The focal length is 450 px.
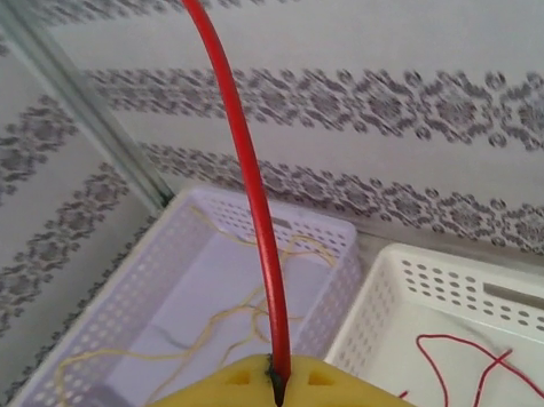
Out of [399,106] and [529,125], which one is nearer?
[529,125]

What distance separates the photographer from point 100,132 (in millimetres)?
671

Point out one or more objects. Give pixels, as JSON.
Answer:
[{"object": "red cable", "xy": [252, 159]}]

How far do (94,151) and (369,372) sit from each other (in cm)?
50.9

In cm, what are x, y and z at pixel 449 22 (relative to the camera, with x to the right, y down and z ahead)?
(11.7, -12.0, 29.6)

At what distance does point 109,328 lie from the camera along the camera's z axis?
54.0cm

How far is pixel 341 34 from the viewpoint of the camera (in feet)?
1.147

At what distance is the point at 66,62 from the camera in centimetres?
60.1

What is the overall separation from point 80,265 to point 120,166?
0.553 feet

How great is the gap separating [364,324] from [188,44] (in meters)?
0.324

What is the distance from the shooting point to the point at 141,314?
1.884ft

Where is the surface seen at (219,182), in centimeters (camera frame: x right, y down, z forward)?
(-7.7, -3.1, 66.1)

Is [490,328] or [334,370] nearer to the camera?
[334,370]

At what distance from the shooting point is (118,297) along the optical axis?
0.542 metres

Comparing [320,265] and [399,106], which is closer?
[399,106]

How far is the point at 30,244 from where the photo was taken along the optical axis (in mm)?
638

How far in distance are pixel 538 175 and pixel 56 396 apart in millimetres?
534

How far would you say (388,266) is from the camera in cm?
43.4
